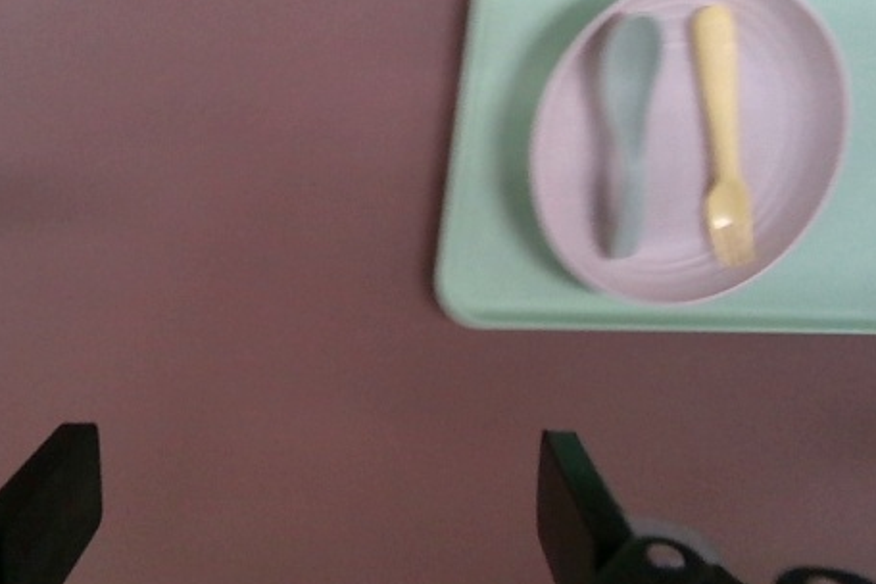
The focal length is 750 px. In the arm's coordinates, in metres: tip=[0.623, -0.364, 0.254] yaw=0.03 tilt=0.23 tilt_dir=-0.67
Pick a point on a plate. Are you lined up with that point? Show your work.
Plate: pixel (790, 66)
Spot straight below the gripper: (265, 195)
Gap right in the picture ≈ 0.317 m
Gap up in the picture ≈ 0.063 m
Picture right, in the arm's axes = (cos(yaw), sin(yaw)) = (cos(0.03), sin(0.03)) = (1.000, 0.030)
Picture up, in the arm's axes = (-sin(yaw), cos(yaw)) = (-0.030, 1.000)
Move = gap right × picture right + gap up × picture up = 0.317 × (1.000, 0.030) + 0.063 × (-0.030, 1.000) = (0.315, 0.073) m
New position = tip + move = (0.623, -0.364) + (0.315, 0.073) = (0.938, -0.291) m
Length of the move = √(0.315² + 0.073²) = 0.323 m
Lined up (within 0.02 m)? 0.323 ≥ 0.02, so no
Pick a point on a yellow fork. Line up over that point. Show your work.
Yellow fork: pixel (727, 210)
Spot straight below the gripper: (265, 195)
Gap right in the picture ≈ 0.277 m
Gap up in the picture ≈ -0.022 m
Picture right, in the arm's axes = (cos(yaw), sin(yaw)) = (cos(0.03), sin(0.03)) = (1.000, 0.030)
Picture up, in the arm's axes = (-sin(yaw), cos(yaw)) = (-0.030, 1.000)
Move = gap right × picture right + gap up × picture up = 0.277 × (1.000, 0.030) + (-0.022) × (-0.030, 1.000) = (0.278, -0.014) m
New position = tip + move = (0.623, -0.364) + (0.278, -0.014) = (0.901, -0.378) m
Length of the move = √(0.278² + (-0.014)²) = 0.278 m
Lined up before the move (within 0.02 m)? 0.278 ≥ 0.02, so no
